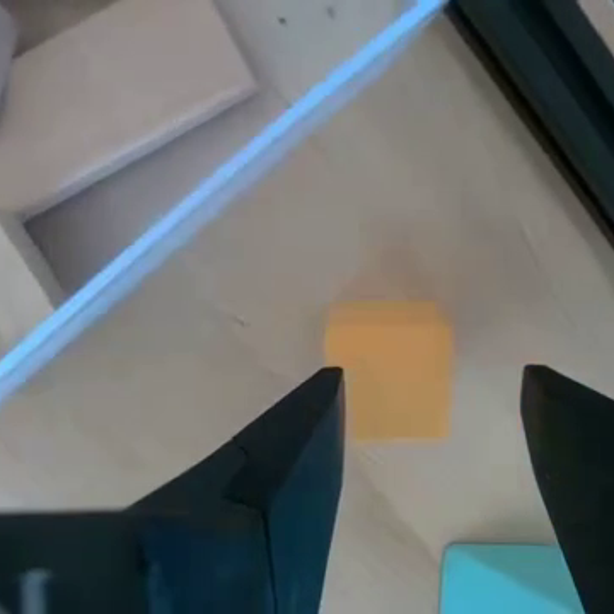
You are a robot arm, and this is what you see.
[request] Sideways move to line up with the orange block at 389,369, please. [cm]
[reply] 0.7cm to the left.
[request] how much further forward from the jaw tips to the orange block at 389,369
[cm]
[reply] Something like 2.6cm.
